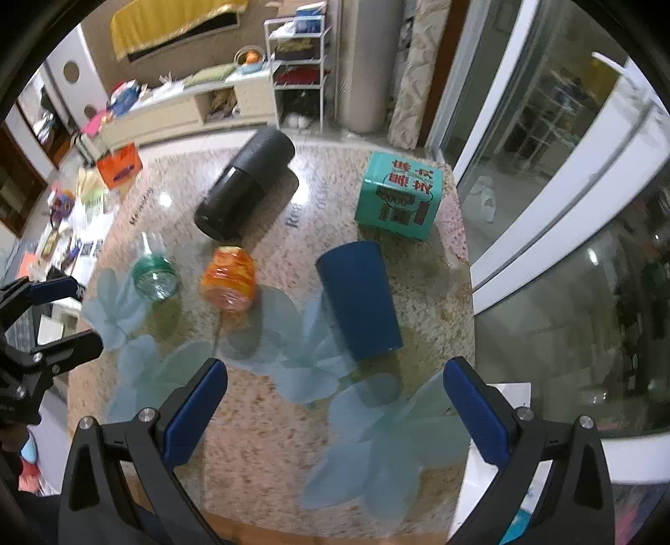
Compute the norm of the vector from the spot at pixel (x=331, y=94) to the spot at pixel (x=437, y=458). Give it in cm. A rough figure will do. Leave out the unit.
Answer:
179
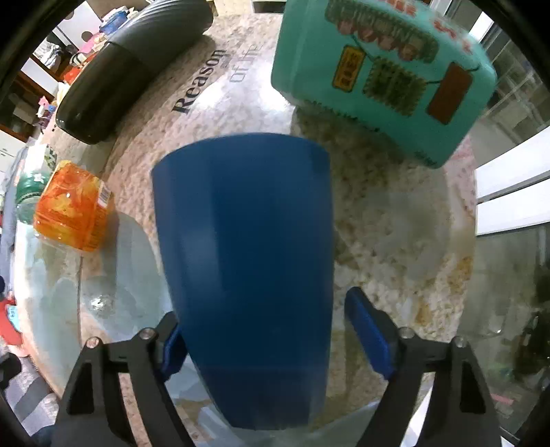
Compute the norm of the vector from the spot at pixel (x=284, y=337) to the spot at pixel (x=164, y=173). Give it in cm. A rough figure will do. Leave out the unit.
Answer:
6
